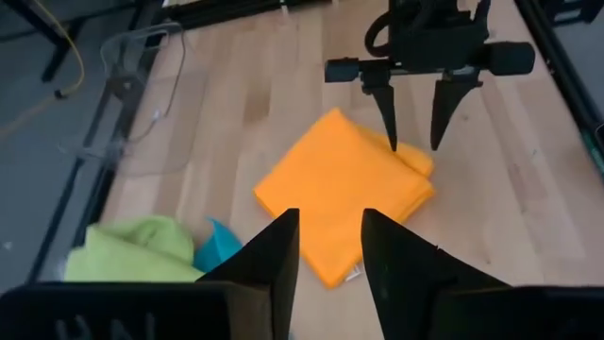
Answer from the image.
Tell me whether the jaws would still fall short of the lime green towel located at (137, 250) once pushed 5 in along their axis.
yep
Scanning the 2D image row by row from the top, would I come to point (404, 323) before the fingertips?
nope
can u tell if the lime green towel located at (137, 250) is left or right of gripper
left
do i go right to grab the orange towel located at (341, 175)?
yep
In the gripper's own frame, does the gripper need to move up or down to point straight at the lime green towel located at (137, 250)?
down
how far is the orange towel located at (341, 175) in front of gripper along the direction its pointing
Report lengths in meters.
0.292
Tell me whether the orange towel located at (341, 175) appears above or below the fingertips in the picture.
above
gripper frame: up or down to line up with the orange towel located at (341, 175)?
down
